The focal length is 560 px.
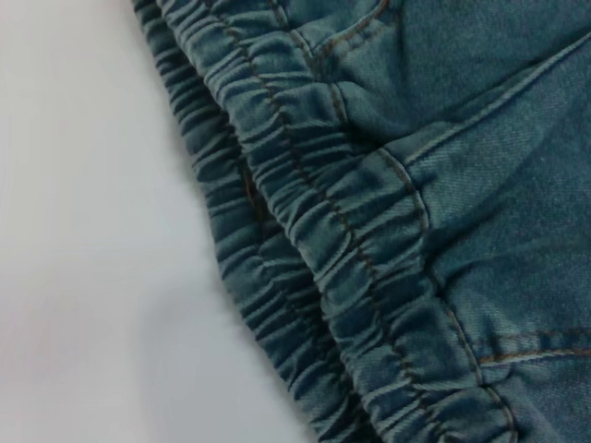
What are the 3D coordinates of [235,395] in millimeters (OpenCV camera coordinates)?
(-19, 61, 202)

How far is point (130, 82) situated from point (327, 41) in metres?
0.08

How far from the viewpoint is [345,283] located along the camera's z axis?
197mm

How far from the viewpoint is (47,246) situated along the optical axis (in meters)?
0.22

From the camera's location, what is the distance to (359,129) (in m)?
0.21

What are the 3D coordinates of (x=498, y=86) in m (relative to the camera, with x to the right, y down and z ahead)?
(0.082, -0.054, 0.222)

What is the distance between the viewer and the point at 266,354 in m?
0.20

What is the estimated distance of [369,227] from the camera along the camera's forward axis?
0.20 meters

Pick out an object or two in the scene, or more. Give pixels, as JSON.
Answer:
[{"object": "puckered elastic band", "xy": [314, 249]}]

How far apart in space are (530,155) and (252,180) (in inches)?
4.24

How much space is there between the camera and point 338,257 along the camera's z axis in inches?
7.76

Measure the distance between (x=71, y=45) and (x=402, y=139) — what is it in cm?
14.1

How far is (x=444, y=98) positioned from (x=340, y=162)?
0.05 m

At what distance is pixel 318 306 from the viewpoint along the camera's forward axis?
0.669 ft

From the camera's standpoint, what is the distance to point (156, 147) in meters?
0.22
